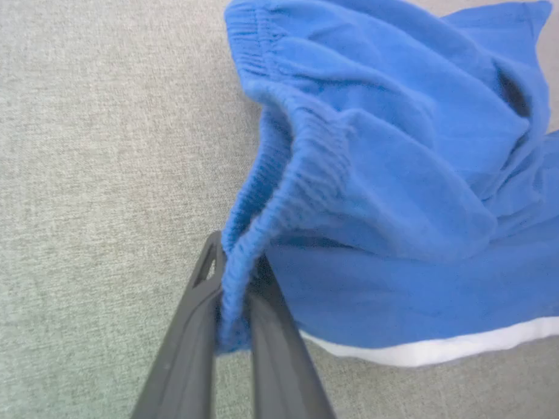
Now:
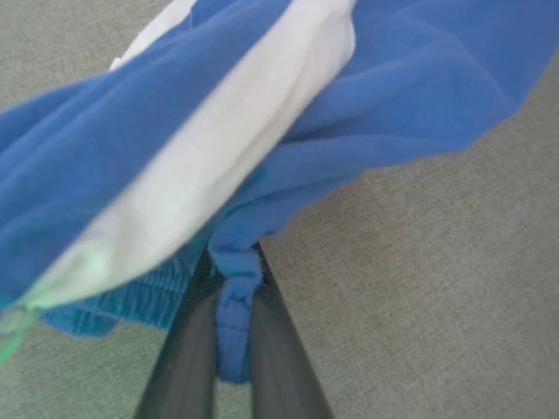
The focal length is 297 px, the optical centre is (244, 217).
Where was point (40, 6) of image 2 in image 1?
out of view
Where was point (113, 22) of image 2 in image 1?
out of view
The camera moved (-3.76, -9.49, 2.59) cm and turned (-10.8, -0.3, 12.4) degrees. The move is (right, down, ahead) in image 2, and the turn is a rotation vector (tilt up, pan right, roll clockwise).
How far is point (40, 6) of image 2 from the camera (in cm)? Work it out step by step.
Match in image 1: out of view, so can't triangulate
Depth ≈ 15.4 cm
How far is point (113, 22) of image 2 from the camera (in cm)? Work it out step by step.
Match in image 1: out of view, so can't triangulate
Depth ≈ 15.3 cm
